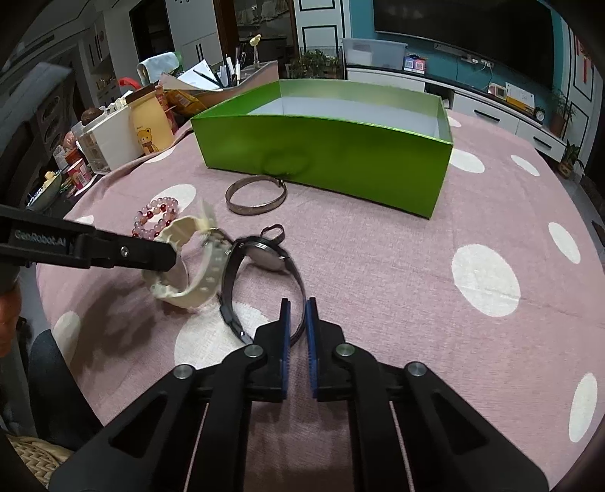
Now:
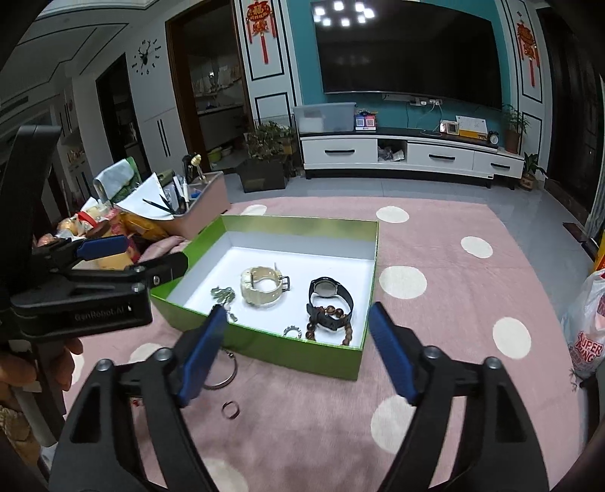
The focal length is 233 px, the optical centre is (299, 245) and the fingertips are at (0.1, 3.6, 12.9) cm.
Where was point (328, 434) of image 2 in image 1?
[400, 269]
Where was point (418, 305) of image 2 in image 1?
[479, 179]
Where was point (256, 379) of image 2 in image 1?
[310, 204]
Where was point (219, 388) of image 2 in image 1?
[260, 212]
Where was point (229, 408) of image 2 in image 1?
[272, 232]
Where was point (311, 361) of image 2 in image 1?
[387, 172]
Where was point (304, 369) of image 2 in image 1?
[371, 198]
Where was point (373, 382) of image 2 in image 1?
[448, 226]
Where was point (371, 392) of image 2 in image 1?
[447, 234]
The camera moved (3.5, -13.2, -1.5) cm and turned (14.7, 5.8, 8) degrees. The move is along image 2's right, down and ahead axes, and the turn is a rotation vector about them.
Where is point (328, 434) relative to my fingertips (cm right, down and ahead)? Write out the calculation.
Match in image 1: (400, 269)
Lens distortion: too large to triangulate
Depth ≈ 16.7 cm
Right of the camera ≈ 2.7 cm
Down from the camera ≈ 18.0 cm
From the fingertips = (right, down, depth) − fingertips = (2.7, 18.0, 16.7) − (0.1, 3.6, 12.9) = (2.6, 14.4, 3.8) cm
Would closing now pinch that exact spot? no
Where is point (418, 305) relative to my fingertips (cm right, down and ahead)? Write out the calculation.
Match in image 1: (479, 179)
Lens distortion: too large to triangulate
Depth ≈ 27.5 cm
Right of the camera ≈ 15.9 cm
Down from the camera ≈ 8.0 cm
From the fingertips = (right, down, depth) − fingertips = (15.9, 8.0, 27.5) − (0.1, 3.6, 12.9) = (15.8, 4.4, 14.6) cm
Would closing now pinch that exact spot? no
